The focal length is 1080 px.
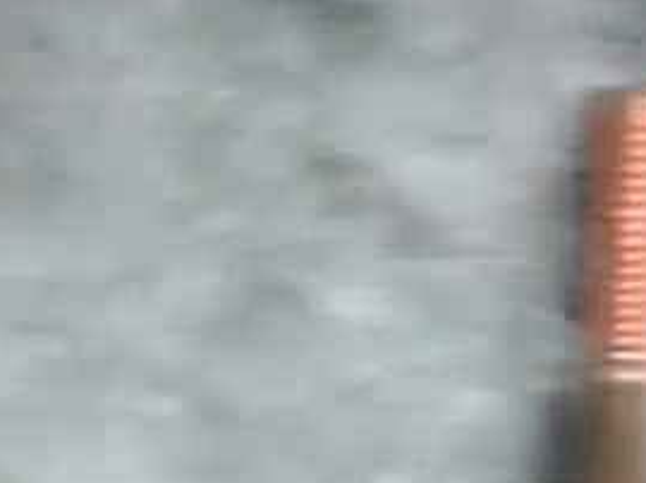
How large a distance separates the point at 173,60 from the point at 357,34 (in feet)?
0.062

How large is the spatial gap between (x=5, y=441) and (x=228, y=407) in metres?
0.026

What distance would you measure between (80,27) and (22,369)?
0.127 ft

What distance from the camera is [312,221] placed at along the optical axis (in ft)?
0.395

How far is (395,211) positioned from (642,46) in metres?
0.031

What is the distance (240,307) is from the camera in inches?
4.86

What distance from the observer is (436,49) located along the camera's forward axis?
11.4cm

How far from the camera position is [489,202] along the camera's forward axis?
0.119m

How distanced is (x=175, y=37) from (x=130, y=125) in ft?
0.034

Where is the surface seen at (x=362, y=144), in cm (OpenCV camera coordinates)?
(0.4, -1.0, 11.8)

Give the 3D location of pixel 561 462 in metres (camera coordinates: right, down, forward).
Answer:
(0.029, 0.027, 0.130)

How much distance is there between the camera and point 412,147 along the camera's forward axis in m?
0.117

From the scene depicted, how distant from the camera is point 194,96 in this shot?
11.6 centimetres

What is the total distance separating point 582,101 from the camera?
116 millimetres

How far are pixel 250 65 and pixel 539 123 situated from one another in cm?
3.1

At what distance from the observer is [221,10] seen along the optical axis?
11.4 cm

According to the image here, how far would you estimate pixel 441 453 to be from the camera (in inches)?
5.10

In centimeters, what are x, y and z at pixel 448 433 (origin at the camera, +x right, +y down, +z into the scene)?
(1.5, 2.3, 12.9)
